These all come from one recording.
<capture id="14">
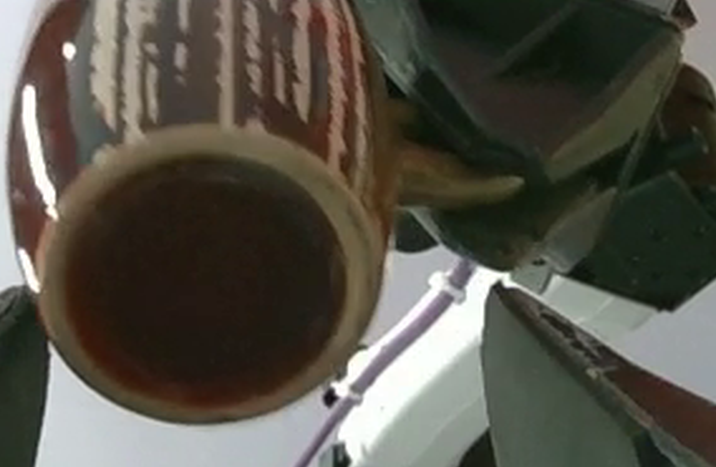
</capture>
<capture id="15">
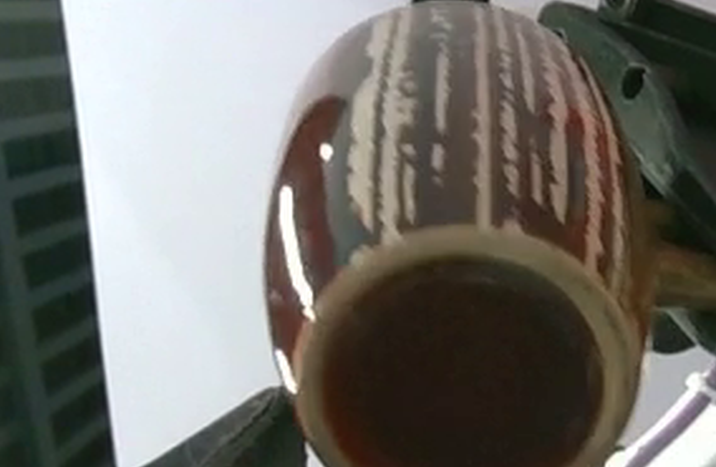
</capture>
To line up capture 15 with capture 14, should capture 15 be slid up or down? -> Up.
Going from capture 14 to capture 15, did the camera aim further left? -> Yes.
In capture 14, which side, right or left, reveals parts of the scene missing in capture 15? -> Right.
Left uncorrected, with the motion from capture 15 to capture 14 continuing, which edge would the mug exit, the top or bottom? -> Top.
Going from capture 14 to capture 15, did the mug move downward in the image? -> Yes.
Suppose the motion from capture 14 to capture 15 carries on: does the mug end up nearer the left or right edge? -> Right.
